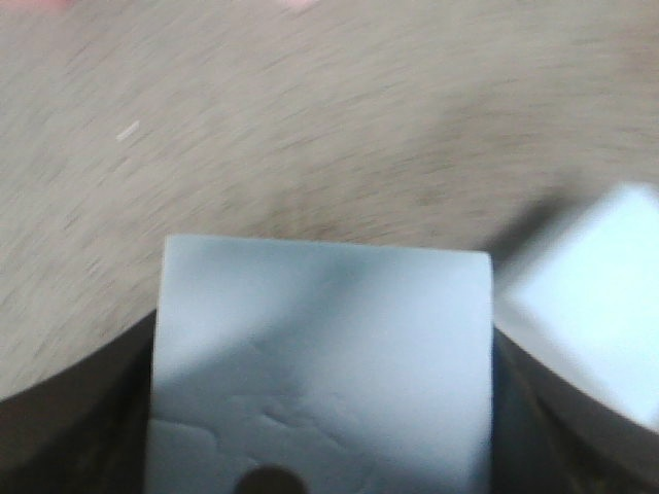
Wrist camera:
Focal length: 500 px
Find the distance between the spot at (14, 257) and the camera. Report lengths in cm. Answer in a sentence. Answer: The photo places the spot at (14, 257) at a depth of 23.4 centimetres.
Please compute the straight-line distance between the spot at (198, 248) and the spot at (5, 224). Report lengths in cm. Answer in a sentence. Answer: Measured in 3D, the distance from the spot at (198, 248) to the spot at (5, 224) is 19.6 centimetres.
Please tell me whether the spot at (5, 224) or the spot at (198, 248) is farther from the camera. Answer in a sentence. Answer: Of the pair the spot at (5, 224) and the spot at (198, 248), the one farther out is the spot at (5, 224).
